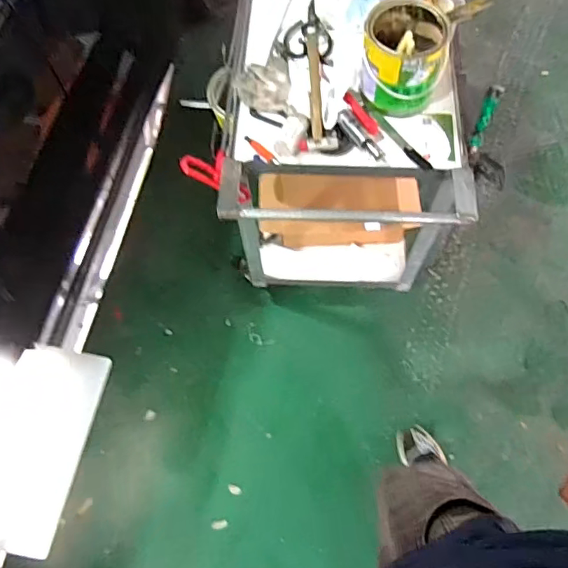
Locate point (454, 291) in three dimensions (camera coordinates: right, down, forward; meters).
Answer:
(0.551, 0.023, 1.562)

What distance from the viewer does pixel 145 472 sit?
1430 mm

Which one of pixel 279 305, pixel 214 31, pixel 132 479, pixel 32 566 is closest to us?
pixel 32 566

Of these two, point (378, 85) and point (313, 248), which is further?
point (313, 248)

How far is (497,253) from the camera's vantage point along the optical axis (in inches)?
61.95

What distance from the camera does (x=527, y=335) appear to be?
1.478 m

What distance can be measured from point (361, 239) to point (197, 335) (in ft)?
1.921

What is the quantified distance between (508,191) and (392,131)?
834 mm

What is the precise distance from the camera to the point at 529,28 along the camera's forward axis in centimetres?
200.1

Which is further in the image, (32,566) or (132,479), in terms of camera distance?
(132,479)

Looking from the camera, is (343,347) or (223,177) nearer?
(223,177)

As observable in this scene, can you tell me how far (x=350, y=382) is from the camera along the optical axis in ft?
4.821

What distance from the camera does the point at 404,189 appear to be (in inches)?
57.64

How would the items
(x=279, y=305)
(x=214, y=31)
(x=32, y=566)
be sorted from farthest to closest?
1. (x=214, y=31)
2. (x=279, y=305)
3. (x=32, y=566)

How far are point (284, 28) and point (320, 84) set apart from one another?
192 millimetres

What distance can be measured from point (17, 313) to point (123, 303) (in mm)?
459

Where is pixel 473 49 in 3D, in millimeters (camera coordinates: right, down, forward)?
(720, -891, 1840)

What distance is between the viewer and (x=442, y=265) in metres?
1.598

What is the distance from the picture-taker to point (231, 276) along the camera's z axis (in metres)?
1.616

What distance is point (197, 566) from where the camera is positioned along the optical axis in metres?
1.312

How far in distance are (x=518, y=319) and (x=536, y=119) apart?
87.6 centimetres

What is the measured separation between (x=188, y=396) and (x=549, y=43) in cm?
198.2

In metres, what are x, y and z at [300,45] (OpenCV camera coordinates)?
(0.038, -0.519, 1.084)
